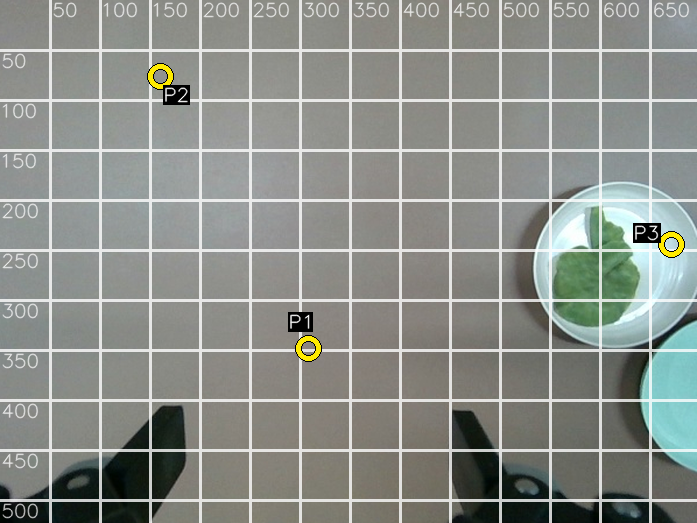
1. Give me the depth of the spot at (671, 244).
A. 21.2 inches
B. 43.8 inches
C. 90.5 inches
A
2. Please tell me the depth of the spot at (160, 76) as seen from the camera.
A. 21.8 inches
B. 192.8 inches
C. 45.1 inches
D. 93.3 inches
A
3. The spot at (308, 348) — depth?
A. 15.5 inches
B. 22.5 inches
B
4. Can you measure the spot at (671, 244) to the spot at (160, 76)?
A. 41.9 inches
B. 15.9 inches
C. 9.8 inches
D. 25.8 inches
D
